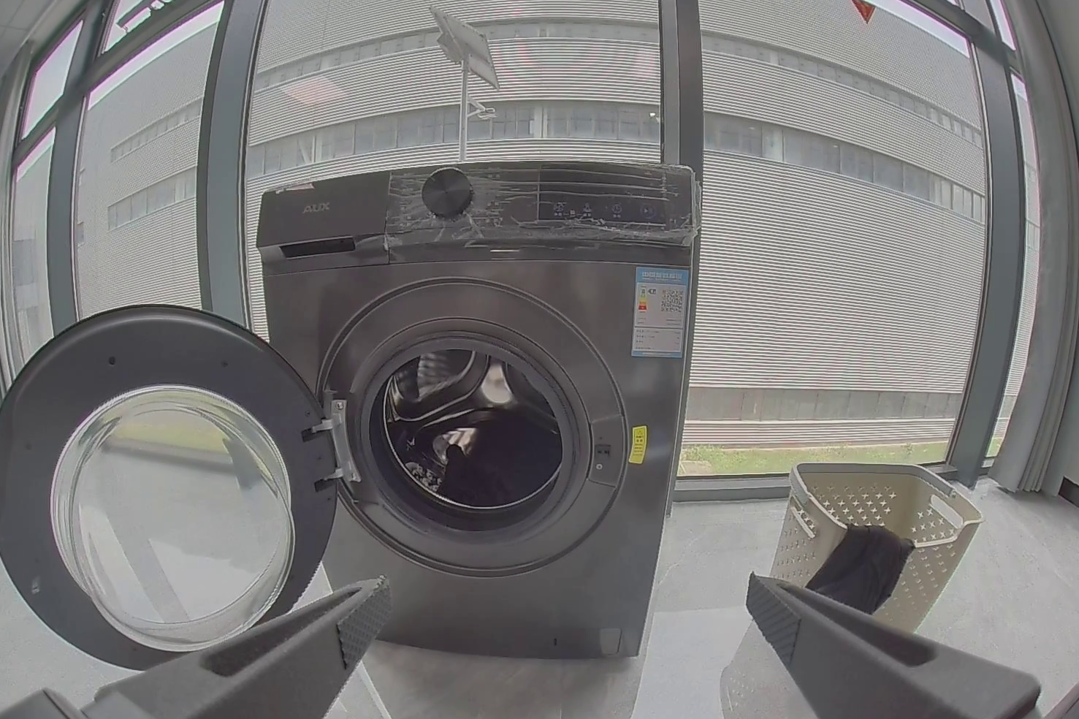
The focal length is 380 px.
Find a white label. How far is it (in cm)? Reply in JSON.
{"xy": [660, 289], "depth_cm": 44.8}
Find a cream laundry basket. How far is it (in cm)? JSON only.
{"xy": [885, 500], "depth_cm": 69.7}
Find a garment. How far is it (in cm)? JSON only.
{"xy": [860, 574], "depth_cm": 46.7}
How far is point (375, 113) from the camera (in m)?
0.94
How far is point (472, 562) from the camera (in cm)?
57.6
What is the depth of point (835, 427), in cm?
121.1
